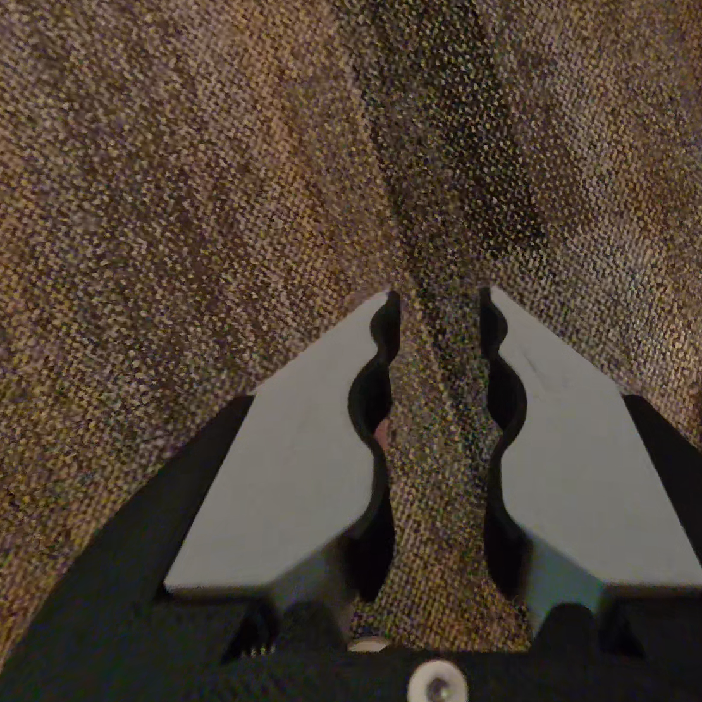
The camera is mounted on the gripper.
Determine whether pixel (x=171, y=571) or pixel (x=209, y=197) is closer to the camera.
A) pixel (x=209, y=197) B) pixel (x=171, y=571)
B)
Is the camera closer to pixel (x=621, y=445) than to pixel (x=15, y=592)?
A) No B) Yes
B)
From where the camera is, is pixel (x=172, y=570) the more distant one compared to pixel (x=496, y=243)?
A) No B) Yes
A)
